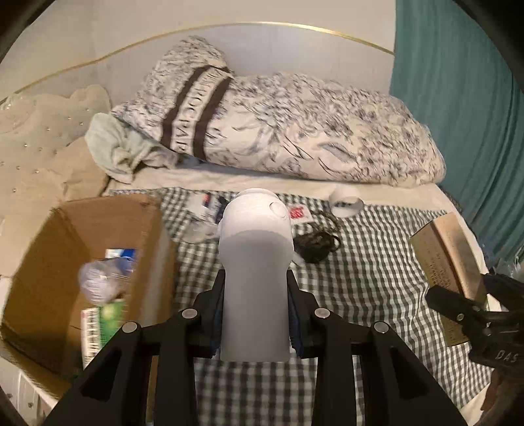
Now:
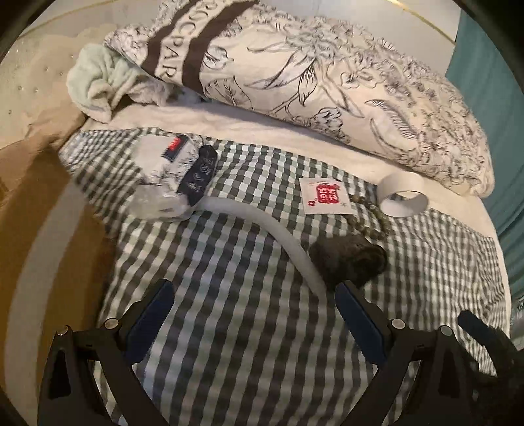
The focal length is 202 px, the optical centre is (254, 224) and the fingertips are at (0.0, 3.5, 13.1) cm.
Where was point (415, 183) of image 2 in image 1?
[348, 193]
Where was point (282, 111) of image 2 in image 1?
[260, 166]
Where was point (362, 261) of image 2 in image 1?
[325, 245]
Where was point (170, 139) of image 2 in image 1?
[202, 195]
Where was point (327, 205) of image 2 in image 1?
[297, 219]
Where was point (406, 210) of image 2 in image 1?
[353, 211]
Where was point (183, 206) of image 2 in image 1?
[219, 231]
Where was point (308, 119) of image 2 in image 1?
[277, 168]
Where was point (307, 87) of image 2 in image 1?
[273, 149]
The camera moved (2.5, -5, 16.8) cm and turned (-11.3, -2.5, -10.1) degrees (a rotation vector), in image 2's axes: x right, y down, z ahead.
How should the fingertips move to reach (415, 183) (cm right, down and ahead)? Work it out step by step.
Same point in image 1: (348, 193)
Lens distortion: too large to triangulate
Estimated depth: about 19.1 cm
Right of the camera: about 20.2 cm
Down from the camera: about -5.2 cm
Offset = (right, down, depth) - fingertips = (20.2, -5.2, 19.1) - (0.0, 3.5, 13.1) = (20.2, -8.7, 6.0) cm
Is that point where the fingertips would close? no
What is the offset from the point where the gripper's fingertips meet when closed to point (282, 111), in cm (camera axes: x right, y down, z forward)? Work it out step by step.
Same point in image 1: (260, 166)
Lens distortion: too large to triangulate
Estimated depth: about 28.2 cm
Right of the camera: about 4.3 cm
Down from the camera: about -17.9 cm
Offset = (right, down, depth) - fingertips = (4.3, -17.9, 28.2) - (0.0, 3.5, 13.1) = (4.3, -21.4, 15.1) cm
Is that point where the fingertips would close? no
